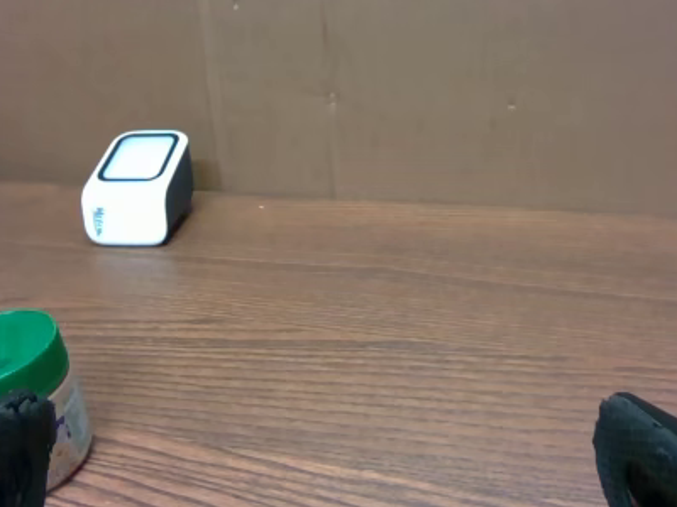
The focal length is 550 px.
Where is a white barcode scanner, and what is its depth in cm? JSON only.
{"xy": [139, 188], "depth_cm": 54.9}
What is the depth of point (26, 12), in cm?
67.1
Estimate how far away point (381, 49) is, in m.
0.576
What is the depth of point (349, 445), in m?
0.322
